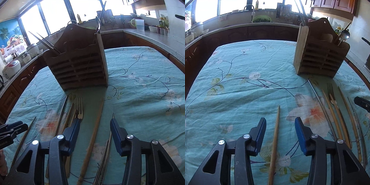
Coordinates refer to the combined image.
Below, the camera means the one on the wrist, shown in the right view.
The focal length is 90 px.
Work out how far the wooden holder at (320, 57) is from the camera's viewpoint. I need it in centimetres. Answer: Approx. 19.9 centimetres.
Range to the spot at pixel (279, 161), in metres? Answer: Approx. 0.101 metres.
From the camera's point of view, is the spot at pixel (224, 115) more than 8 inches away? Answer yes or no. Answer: No.
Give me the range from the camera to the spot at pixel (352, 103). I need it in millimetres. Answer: Approx. 195 millimetres.
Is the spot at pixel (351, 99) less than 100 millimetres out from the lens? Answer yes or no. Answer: No.
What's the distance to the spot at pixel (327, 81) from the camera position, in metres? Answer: Approx. 0.239 metres.
